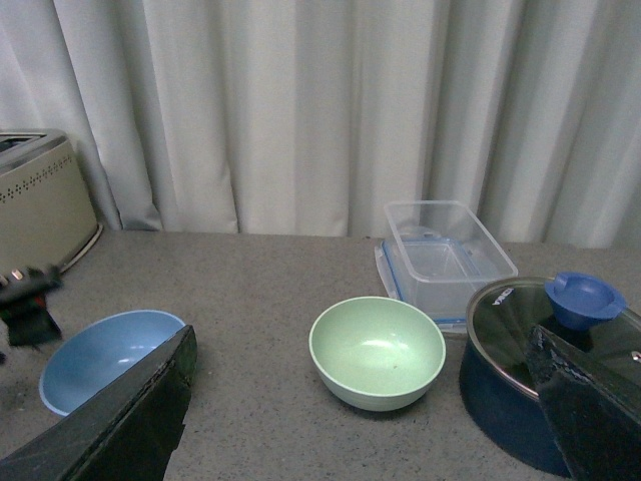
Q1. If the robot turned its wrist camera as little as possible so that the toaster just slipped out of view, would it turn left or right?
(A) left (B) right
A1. B

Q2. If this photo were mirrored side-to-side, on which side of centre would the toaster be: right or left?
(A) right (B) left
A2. A

